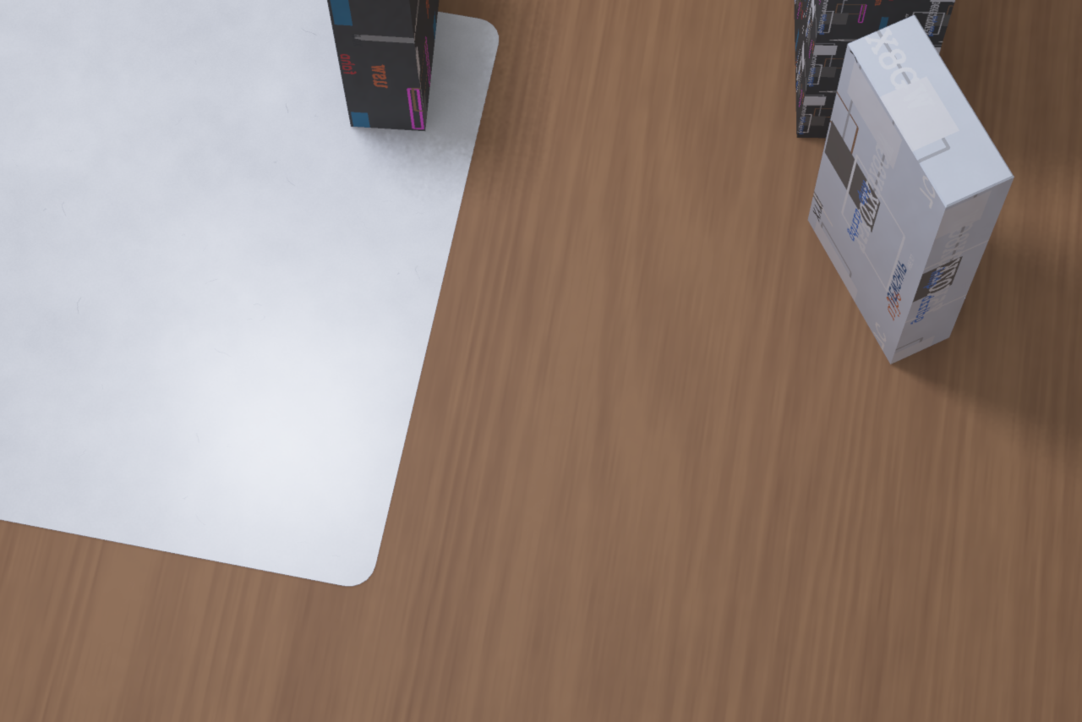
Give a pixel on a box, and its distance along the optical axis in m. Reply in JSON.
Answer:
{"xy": [905, 188], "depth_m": 1.058}

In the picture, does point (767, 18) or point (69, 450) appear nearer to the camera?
point (69, 450)

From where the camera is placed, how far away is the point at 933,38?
3.737 ft

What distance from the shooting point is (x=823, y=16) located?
112.2 centimetres

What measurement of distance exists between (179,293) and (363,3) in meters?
0.19

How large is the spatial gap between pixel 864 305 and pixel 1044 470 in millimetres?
123

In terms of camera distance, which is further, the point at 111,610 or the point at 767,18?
the point at 767,18

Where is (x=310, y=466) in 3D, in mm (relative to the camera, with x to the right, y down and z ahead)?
(-116, 53, 1176)

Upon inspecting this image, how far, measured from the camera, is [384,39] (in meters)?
1.15

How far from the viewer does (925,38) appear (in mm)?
1049

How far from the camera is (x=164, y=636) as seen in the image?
1145 millimetres

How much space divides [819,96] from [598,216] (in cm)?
13.1

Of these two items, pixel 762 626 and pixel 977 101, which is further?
pixel 977 101

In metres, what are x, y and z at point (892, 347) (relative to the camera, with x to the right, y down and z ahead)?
(0.178, -0.007, 1.178)

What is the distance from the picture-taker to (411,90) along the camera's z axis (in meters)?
1.20

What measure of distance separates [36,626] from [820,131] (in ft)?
1.57

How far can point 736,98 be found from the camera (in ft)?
4.10

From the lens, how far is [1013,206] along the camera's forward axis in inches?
48.26
